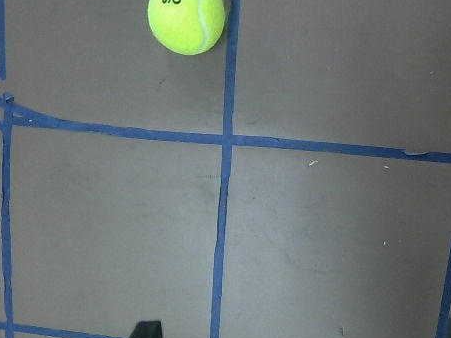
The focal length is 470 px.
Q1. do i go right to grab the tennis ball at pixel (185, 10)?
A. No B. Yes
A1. A. No

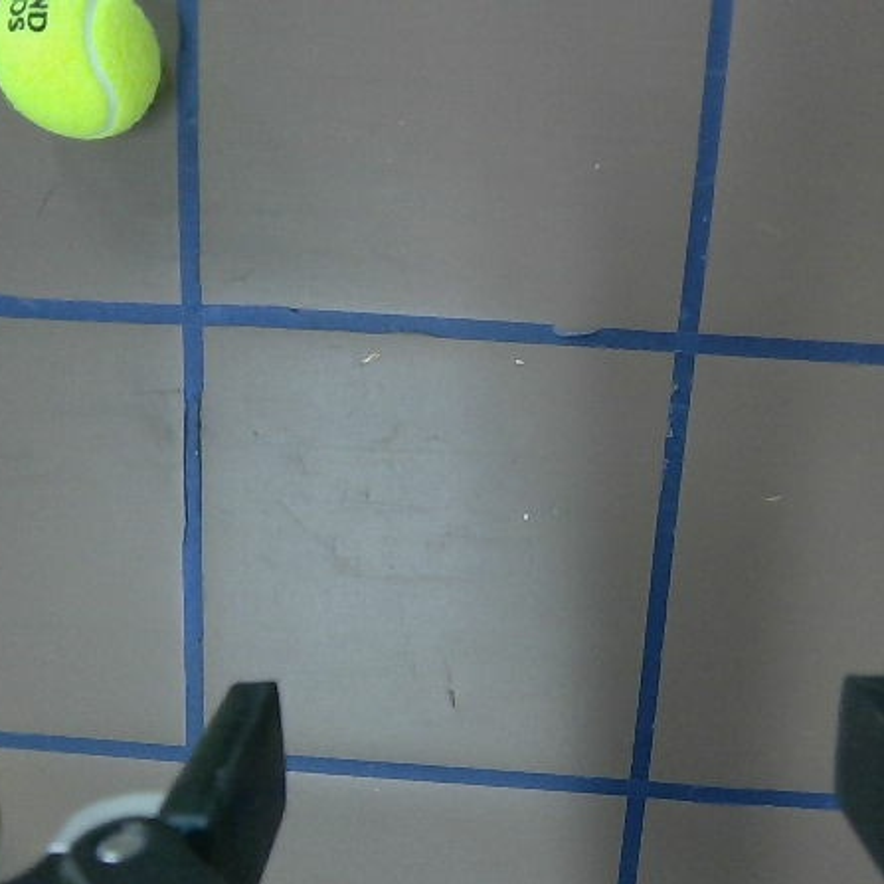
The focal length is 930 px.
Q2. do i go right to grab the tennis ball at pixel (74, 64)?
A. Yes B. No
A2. B. No

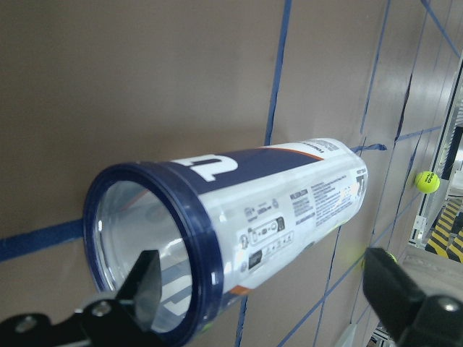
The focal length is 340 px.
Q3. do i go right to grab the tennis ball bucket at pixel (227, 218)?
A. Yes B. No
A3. B. No

